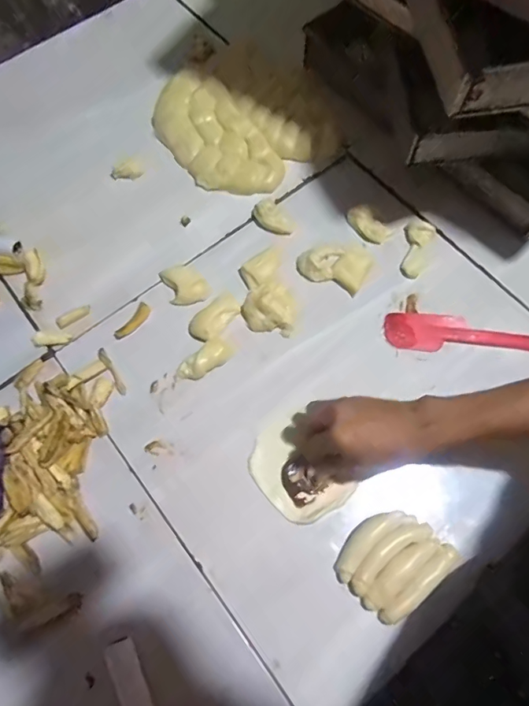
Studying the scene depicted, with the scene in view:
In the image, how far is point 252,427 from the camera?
0.506 meters

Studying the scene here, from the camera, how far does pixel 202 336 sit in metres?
0.540

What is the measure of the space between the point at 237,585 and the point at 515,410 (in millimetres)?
317

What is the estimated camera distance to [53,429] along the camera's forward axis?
1.580 ft

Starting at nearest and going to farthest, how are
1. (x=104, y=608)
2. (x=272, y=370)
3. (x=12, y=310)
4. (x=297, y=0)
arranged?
(x=104, y=608), (x=272, y=370), (x=12, y=310), (x=297, y=0)

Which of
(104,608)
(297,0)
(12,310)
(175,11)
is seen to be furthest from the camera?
(175,11)

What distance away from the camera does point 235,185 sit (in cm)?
62.2

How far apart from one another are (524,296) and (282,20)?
0.567 m

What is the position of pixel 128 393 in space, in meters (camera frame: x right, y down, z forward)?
(-0.161, 0.048, 0.523)

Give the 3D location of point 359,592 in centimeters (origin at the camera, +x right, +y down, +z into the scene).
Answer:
(9.4, 23.7, 43.8)

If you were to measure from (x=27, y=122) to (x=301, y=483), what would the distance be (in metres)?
0.834

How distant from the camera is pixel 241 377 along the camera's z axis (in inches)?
20.64

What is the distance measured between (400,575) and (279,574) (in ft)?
0.398

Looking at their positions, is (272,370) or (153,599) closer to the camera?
(153,599)

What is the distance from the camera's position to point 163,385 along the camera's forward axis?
1.727 feet

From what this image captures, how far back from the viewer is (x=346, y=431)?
404 millimetres

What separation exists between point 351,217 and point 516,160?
20.6 cm

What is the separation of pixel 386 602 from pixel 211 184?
563mm

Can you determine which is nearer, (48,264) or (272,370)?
(272,370)

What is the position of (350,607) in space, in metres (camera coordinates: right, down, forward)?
(0.087, 0.256, 0.445)

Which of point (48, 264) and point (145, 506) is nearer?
point (145, 506)

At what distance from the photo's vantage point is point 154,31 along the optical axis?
2.707 feet

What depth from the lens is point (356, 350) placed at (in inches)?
21.35
